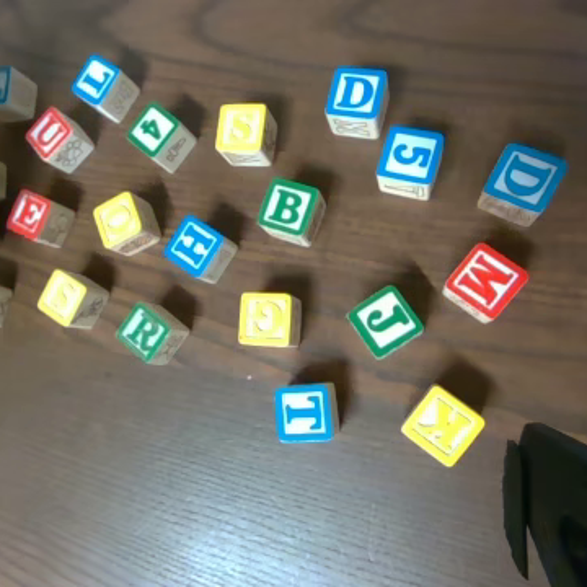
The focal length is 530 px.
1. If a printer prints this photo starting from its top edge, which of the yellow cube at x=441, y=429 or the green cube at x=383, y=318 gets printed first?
the green cube
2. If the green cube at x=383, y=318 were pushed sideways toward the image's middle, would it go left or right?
left
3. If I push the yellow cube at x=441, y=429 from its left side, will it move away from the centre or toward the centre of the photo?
away from the centre
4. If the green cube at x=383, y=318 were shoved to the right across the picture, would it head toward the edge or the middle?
the edge
